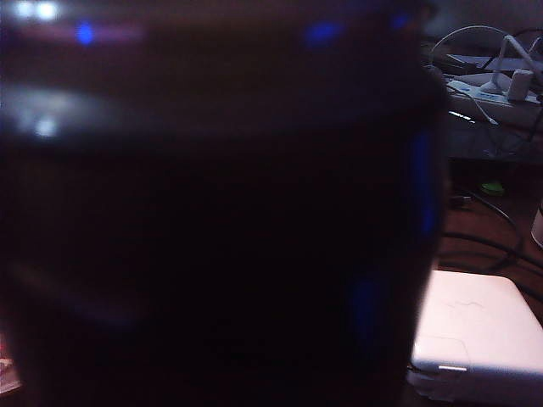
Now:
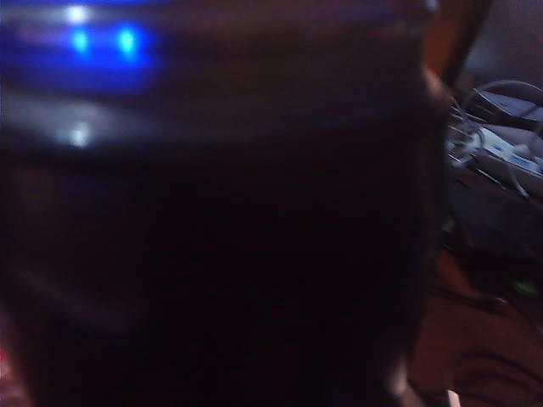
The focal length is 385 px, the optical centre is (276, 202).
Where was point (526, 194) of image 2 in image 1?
[495, 122]
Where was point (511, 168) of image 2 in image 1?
[478, 102]
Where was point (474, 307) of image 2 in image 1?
[441, 207]
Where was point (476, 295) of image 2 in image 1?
[443, 199]
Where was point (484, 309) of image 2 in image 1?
[450, 207]
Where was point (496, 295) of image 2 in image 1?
[463, 196]
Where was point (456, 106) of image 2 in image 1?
[427, 68]
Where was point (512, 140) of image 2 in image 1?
[477, 83]
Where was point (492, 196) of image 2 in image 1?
[455, 122]
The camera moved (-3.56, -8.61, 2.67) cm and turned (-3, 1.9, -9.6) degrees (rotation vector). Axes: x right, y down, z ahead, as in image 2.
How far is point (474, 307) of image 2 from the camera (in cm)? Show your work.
In image 1: (441, 207)
Lens distortion: small
Without the rotation = (441, 207) rotated by (3, -1.9, 9.6) degrees = (425, 213)
Disparity in y = 213 - 307 = -94 px
Pixels from centre = 213 - 202 = 11 px
Depth = (focal length * move down - pixels from centre * move ahead) / disparity = (385 * (-8.61) - 11 * 2.67) / (-94) = (-3314.85 - 29.37) / (-94) = -3344.22 / (-94) = 35.6 cm
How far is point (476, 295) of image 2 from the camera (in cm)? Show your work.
In image 1: (443, 199)
Lens distortion: small
Without the rotation = (443, 199) rotated by (3, -1.9, 9.6) degrees = (428, 206)
Disparity in y = 206 - 295 = -89 px
Pixels from centre = 206 - 202 = 4 px
Depth = (focal length * move down - pixels from centre * move ahead) / disparity = (385 * (-8.61) - 4 * 2.67) / (-89) = (-3314.85 - 10.68) / (-89) = -3325.53 / (-89) = 37.4 cm
